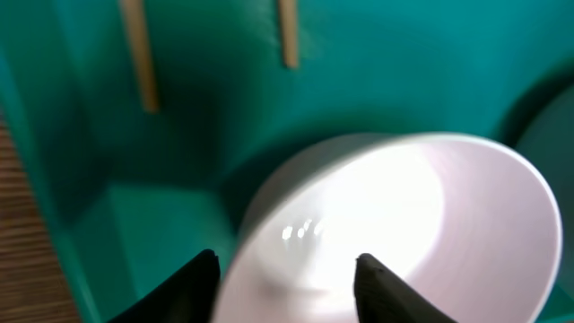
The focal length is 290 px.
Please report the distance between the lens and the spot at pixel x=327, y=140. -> About 11.7 cm
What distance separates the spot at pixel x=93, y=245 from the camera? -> About 10.6 cm
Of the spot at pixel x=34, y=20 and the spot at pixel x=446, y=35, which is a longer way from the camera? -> The spot at pixel x=446, y=35
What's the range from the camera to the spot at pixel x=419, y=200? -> About 13.3 cm
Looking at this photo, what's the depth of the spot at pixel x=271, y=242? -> About 12.6 cm
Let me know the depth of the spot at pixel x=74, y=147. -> About 9.7 cm
